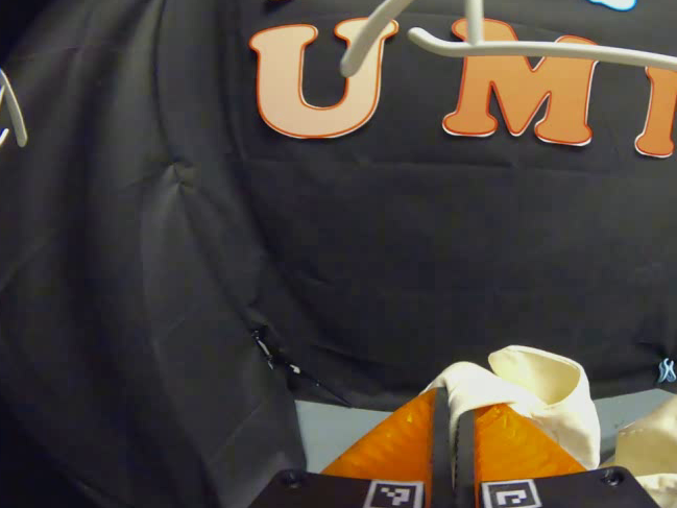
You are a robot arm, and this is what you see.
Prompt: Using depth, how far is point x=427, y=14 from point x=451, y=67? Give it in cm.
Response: About 16.7 cm.

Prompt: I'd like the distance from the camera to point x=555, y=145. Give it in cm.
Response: About 63.7 cm.

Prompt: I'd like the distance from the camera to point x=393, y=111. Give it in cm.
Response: About 69.0 cm.

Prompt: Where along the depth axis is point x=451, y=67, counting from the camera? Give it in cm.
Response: About 60.5 cm.

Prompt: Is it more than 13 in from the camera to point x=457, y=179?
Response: Yes.

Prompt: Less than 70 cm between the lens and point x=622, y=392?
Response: No.

